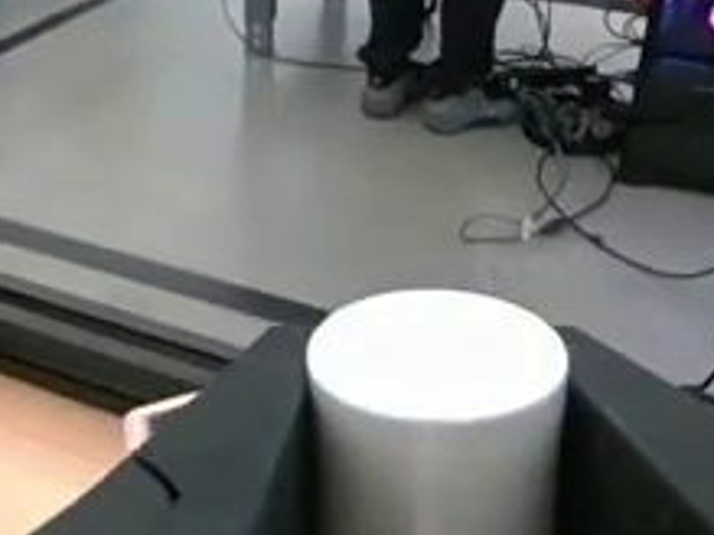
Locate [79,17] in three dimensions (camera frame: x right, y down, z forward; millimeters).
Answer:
(-774, -696, 2863)

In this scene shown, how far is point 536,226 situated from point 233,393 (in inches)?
78.19

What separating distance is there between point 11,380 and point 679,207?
1.991 metres

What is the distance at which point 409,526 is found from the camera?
0.086m

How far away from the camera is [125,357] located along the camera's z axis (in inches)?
10.92

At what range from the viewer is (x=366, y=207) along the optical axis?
2064 mm

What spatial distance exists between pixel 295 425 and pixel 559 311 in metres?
1.757

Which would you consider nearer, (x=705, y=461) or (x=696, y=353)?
(x=705, y=461)

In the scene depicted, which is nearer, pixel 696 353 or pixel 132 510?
pixel 132 510

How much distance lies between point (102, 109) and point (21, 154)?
26.7 centimetres

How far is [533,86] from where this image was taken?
241.3cm

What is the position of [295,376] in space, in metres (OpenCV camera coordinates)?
(-0.005, 0.009, 0.092)

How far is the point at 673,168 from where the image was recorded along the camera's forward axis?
220.7 cm

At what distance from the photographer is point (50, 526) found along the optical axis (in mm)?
66

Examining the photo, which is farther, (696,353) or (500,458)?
(696,353)

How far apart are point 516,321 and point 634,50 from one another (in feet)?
8.127

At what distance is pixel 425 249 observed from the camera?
1.950 m

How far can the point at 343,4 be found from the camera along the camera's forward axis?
303.4 cm

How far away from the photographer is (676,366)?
1695 millimetres

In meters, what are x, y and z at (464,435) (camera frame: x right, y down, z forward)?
(0.008, 0.013, 0.084)

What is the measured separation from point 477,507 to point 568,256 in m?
1.907
